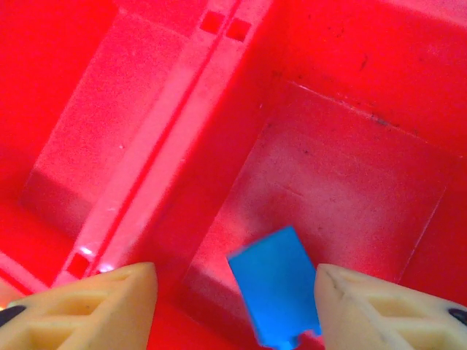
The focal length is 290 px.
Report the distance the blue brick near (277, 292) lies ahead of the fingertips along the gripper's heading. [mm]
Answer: 16 mm from the fingertips.
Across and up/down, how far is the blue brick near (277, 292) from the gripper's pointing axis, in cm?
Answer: Shift 1.7 cm to the right and 2.5 cm down.
